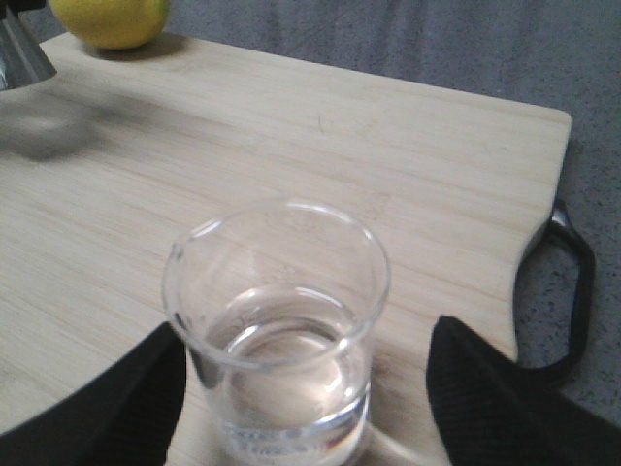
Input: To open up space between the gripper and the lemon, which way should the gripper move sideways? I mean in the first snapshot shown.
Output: right
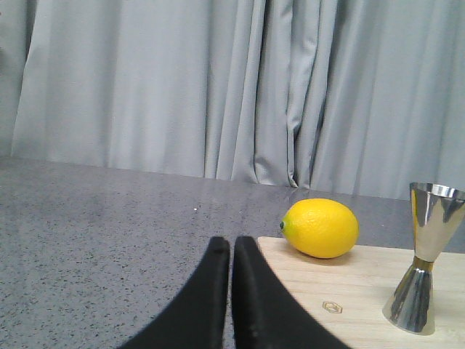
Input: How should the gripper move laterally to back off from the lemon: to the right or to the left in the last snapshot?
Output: left
